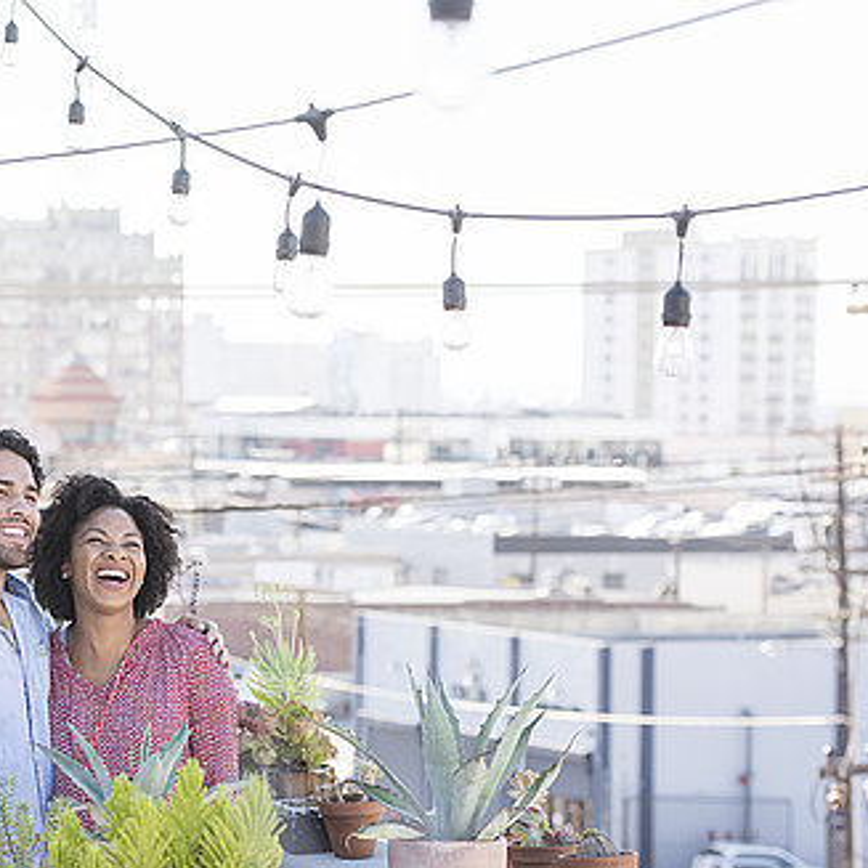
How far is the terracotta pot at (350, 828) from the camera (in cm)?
449.6
